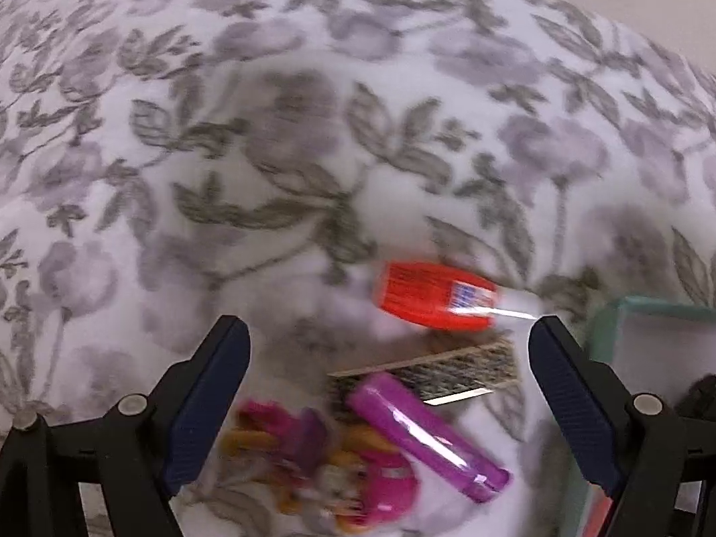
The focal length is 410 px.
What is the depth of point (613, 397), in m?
0.073
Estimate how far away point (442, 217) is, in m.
0.204
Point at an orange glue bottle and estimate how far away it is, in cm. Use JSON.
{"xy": [427, 293], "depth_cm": 17.1}
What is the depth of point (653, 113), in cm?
24.3
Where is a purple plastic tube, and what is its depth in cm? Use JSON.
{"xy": [382, 399], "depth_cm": 14.4}
